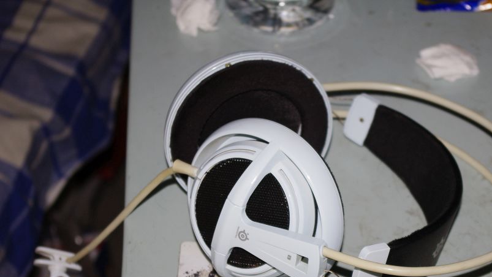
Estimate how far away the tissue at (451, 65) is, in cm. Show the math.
Opposite edges: (416, 62), (477, 62)
Physical span ≈ 3.9 cm
Span in pixels = 477 − 416 = 61 px
Focal length ≈ 1420 px
Depth = focal length × physical span / span in pixels = 1420 × 3.9 / 61 = 90.8 cm
